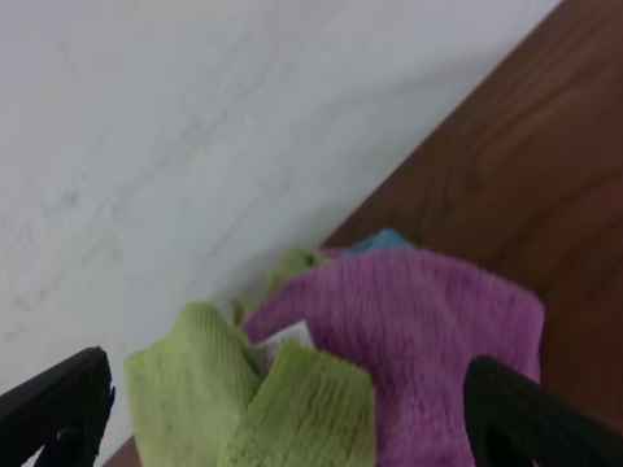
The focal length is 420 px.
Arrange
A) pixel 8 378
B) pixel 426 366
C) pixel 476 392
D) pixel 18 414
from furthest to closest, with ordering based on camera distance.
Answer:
pixel 8 378 > pixel 426 366 > pixel 476 392 > pixel 18 414

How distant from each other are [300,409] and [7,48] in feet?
0.722

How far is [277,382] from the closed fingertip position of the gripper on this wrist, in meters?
0.054

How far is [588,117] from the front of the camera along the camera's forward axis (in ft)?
0.860

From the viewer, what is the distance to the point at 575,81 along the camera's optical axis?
27.9 centimetres

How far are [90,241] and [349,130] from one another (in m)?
0.197

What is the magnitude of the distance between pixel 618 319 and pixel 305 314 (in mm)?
150

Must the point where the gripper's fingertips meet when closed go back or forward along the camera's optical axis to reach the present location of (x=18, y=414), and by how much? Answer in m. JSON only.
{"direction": "back", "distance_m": 0.032}

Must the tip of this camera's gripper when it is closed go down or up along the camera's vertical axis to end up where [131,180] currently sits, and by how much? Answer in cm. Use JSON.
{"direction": "up", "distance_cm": 6.8}

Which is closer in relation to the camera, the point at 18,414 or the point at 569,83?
the point at 18,414

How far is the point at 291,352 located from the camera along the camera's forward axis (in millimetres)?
148

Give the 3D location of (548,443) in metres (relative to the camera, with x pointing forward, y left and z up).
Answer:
(0.070, -0.038, -0.034)

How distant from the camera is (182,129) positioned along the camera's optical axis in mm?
259

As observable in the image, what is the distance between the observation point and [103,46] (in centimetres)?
21.7

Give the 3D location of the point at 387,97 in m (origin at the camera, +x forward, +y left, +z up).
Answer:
(0.308, -0.054, 0.098)

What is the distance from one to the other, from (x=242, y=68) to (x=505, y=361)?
21.4cm

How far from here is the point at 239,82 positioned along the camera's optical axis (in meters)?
0.258

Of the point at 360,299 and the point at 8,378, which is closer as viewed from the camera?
the point at 360,299

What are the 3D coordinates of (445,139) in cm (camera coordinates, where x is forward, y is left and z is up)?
(32.5, -10.1, 7.1)

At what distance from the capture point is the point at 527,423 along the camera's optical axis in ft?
0.245

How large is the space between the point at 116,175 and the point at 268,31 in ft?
0.422

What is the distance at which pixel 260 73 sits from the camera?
0.261m

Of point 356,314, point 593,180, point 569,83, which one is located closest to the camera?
point 356,314

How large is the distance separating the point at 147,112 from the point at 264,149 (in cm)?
8.1

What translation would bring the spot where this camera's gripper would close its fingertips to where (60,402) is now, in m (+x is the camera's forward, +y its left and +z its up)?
(-0.022, 0.039, 0.004)

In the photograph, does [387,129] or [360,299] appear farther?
[387,129]

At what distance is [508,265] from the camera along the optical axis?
25.3 centimetres
